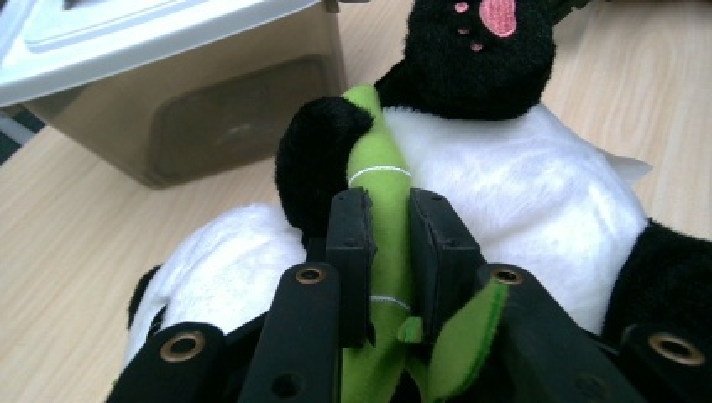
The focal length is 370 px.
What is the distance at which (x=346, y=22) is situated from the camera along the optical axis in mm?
396

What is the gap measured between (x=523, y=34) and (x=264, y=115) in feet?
0.64

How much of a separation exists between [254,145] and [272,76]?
7.0 cm

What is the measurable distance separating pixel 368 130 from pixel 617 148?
222 millimetres

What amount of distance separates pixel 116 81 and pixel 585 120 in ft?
1.06

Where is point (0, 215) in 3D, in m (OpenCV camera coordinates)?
(-0.333, 0.013, 0.340)

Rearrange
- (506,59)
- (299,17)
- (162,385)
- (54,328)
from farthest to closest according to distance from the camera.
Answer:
(54,328), (299,17), (506,59), (162,385)

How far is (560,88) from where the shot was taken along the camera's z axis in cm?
29.4

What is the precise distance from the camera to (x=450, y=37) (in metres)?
0.12

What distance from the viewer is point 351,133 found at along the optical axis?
0.12 meters

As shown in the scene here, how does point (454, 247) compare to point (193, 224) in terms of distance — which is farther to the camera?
point (193, 224)

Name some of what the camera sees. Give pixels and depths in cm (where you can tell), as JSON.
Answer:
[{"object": "green felt leaf", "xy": [465, 341]}, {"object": "green felt bamboo stalk", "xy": [382, 202], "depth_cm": 10.3}]

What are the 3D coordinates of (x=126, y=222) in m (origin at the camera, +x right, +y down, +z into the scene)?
(-0.193, 0.017, 0.305)

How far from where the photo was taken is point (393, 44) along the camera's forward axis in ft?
1.19

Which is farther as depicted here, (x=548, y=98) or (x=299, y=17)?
(x=548, y=98)

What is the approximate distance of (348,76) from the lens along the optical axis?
1.145ft

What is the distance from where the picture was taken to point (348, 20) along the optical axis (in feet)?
1.30

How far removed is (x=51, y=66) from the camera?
0.669 ft
